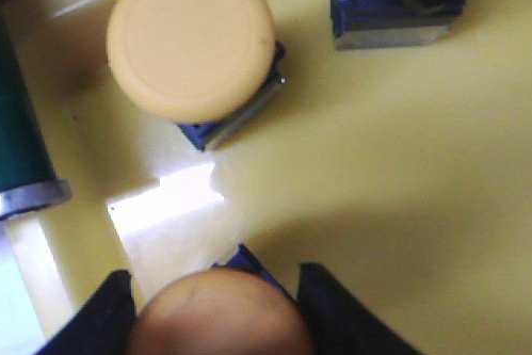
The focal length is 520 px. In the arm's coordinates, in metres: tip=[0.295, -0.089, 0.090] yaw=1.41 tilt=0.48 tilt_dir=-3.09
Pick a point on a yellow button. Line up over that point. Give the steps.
Yellow button: at (222, 354)
Where the gripper would land: (225, 309)
Gap right in the image ≈ 0.001 m
Gap up in the image ≈ -0.005 m
Image right, in the arm's axes = (cos(yaw), sin(yaw)) = (cos(1.41), sin(1.41)) = (0.160, 0.987)
Image up, in the arm's axes = (-sin(yaw), cos(yaw)) = (-0.987, 0.160)
Move = gap right × image right + gap up × image up = 0.001 × (0.160, 0.987) + (-0.005) × (-0.987, 0.160) = (0.005, 0.000) m
New position = tip + move = (0.295, -0.089) + (0.005, 0.000) = (0.300, -0.089) m
Length of the move = √(0.005² + 0.000²) = 0.005 m
Already lined up (within 0.02 m)? 0.005 < 0.02, so yes
